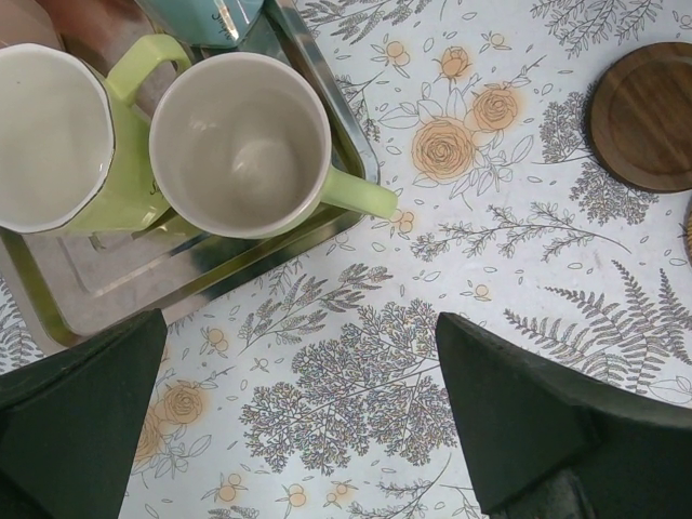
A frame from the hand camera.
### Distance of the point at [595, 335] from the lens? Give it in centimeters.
30.1 cm

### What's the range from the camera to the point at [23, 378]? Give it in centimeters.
8.4 cm

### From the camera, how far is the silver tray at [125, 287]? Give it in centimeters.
30.5 cm

